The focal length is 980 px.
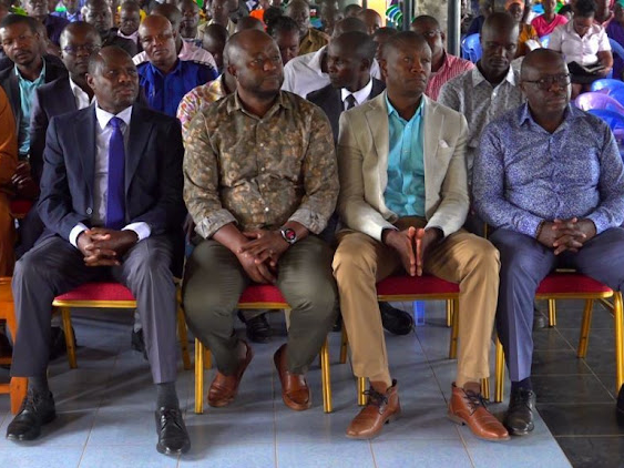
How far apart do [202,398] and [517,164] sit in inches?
61.7

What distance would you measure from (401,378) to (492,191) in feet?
2.89

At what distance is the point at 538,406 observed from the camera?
12.5ft

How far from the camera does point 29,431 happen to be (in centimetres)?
358

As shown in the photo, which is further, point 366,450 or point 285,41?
point 285,41

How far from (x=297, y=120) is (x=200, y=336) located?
3.11 ft

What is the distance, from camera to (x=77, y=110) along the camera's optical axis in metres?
4.57

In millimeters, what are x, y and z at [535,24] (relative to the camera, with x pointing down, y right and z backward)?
(-2397, 2568, -11204)

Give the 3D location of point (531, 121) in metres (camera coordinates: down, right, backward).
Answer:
(-0.46, 0.89, -3.97)

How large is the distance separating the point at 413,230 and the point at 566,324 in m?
1.46

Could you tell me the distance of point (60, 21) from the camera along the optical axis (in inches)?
303

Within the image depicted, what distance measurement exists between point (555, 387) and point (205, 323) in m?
1.47

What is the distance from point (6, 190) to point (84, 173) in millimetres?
803

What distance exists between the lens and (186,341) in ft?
14.4

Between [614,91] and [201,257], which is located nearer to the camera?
[201,257]

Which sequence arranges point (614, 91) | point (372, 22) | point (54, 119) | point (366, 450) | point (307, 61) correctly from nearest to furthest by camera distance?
point (366, 450) < point (54, 119) < point (307, 61) < point (372, 22) < point (614, 91)

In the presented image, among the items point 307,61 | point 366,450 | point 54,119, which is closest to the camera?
point 366,450

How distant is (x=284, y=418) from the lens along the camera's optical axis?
3769 mm

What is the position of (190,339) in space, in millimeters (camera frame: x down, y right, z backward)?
(506, -582, -4701)

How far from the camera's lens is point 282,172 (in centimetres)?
393

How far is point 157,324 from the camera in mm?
3633

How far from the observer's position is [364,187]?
13.3 ft
